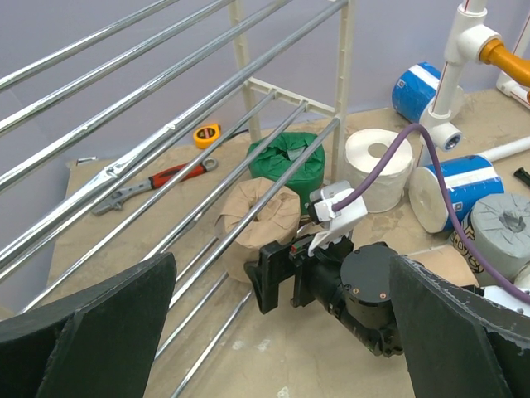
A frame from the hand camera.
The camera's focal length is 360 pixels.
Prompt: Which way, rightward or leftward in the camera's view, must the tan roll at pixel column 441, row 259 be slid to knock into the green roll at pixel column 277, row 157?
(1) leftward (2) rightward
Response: 1

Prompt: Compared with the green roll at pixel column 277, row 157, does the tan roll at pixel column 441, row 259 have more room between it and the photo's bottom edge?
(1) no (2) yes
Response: 1

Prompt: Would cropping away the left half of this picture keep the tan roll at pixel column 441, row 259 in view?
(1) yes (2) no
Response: 1

